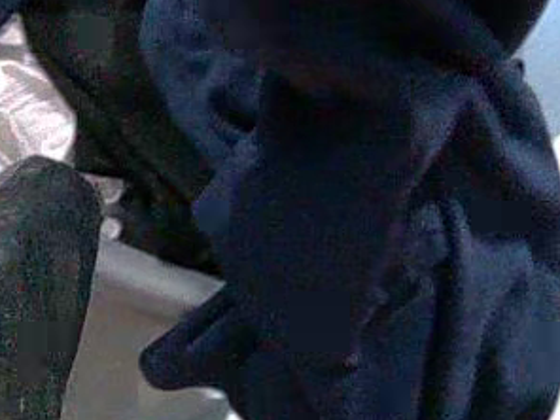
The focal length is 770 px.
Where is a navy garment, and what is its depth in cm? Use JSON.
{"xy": [385, 220], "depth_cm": 17.7}
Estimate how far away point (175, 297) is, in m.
0.286
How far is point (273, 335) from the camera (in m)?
0.205
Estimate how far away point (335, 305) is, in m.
0.193
